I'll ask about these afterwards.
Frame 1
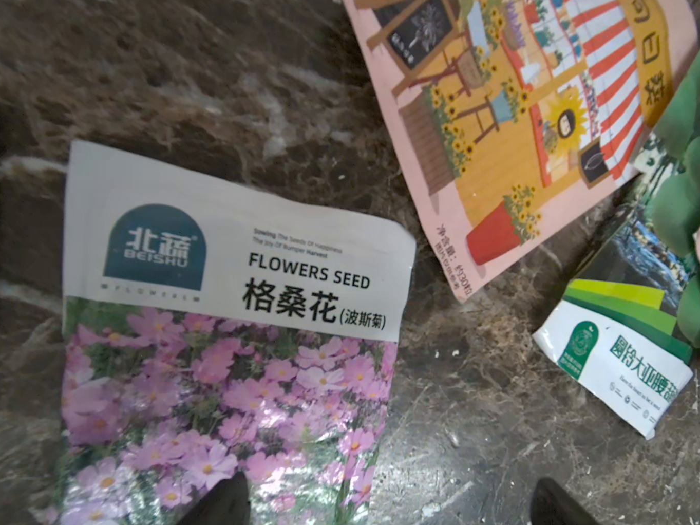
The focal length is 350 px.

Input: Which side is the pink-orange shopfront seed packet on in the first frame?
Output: right
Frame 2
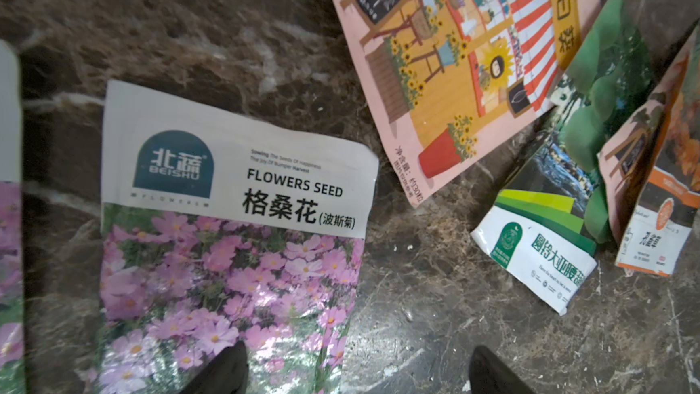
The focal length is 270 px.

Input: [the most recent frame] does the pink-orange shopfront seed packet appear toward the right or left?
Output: right
